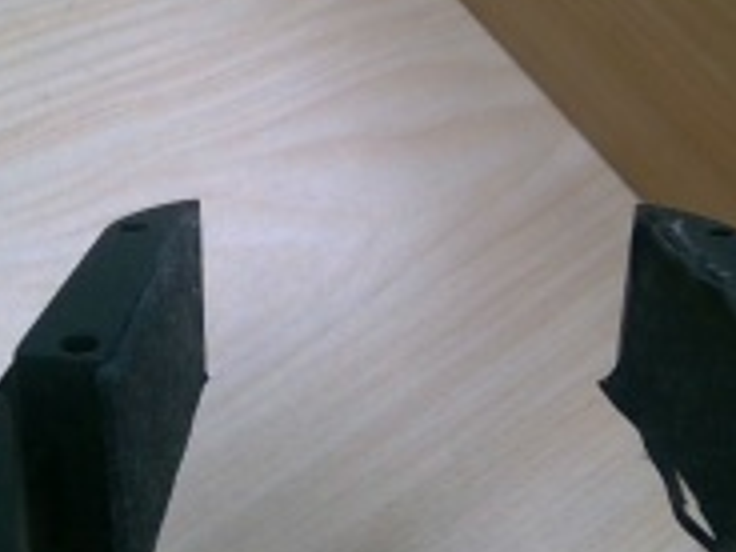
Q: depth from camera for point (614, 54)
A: 17.4cm
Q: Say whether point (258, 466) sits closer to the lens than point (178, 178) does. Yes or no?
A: yes
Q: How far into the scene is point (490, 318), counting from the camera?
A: 16.9cm
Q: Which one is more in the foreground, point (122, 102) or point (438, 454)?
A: point (438, 454)
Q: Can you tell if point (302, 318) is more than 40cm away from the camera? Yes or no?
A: no
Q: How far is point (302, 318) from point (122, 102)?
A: 6.3cm
